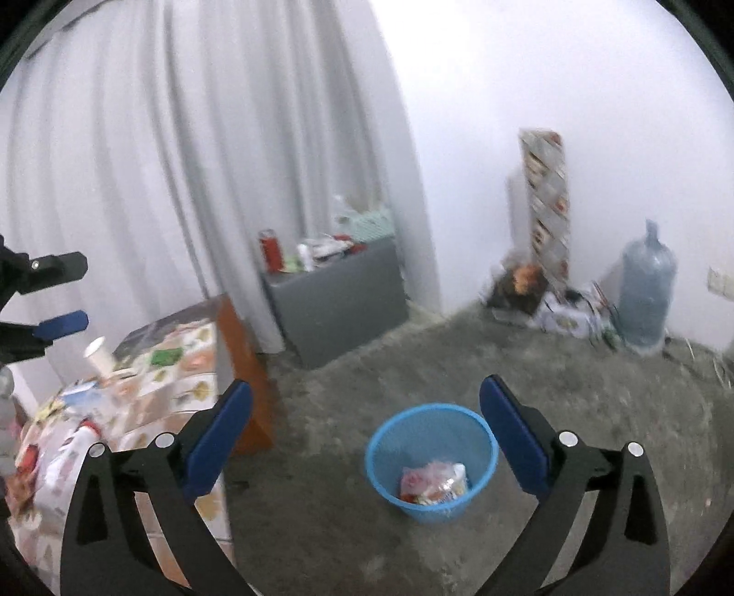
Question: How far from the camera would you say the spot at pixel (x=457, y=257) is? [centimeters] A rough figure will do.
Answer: 125 centimeters

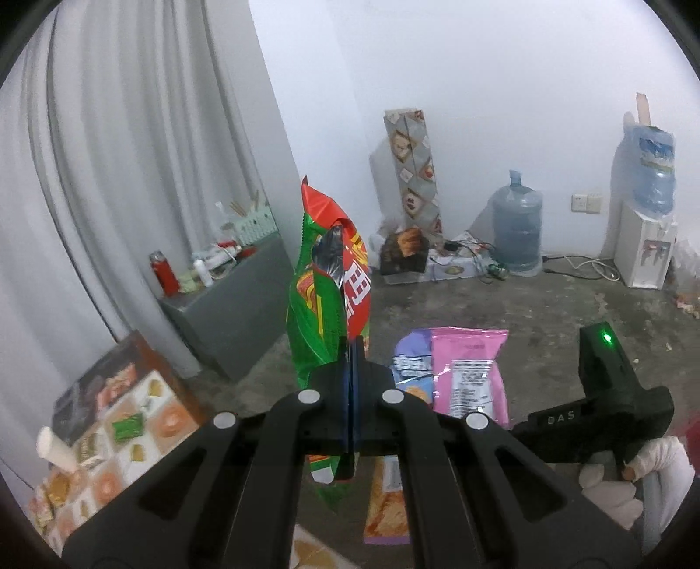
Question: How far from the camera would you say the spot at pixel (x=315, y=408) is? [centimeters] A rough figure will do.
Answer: 7 centimeters

